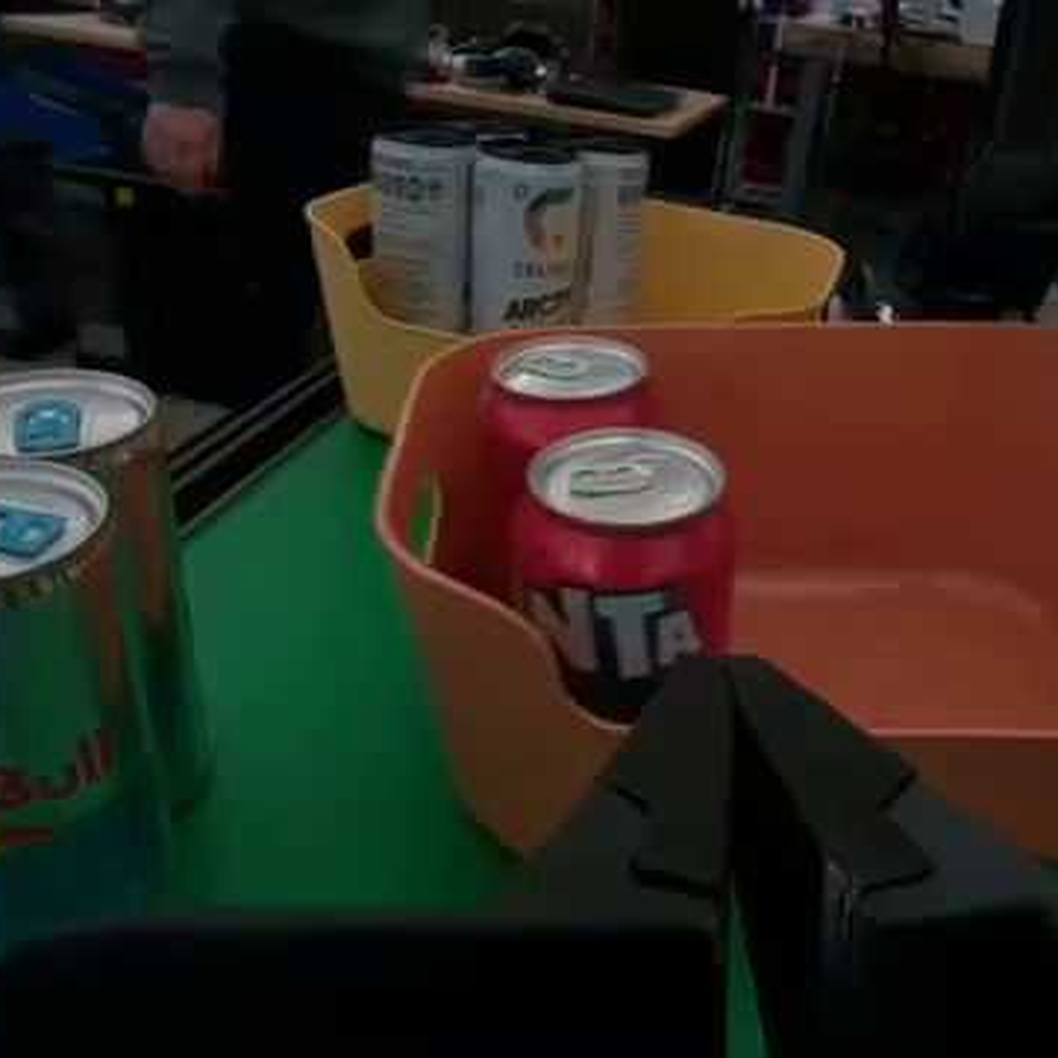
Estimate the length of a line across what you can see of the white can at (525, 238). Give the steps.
Actual size: about 5.6 cm
Opposite edges: (475, 237), (581, 240)
Apparent size = sqrt((581 - 475)^2 + (240 - 237)^2) = 106 px
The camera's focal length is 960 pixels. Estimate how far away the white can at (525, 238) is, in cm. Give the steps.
Depth = focal length * actual size / apparent size = 960 * 5.6 / 106 = 50.7 cm
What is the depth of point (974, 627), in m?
0.40
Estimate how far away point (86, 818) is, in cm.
22.6
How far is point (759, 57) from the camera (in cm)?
307.6
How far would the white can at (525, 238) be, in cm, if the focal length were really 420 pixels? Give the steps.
Depth = focal length * actual size / apparent size = 420 * 5.6 / 106 = 22.2 cm
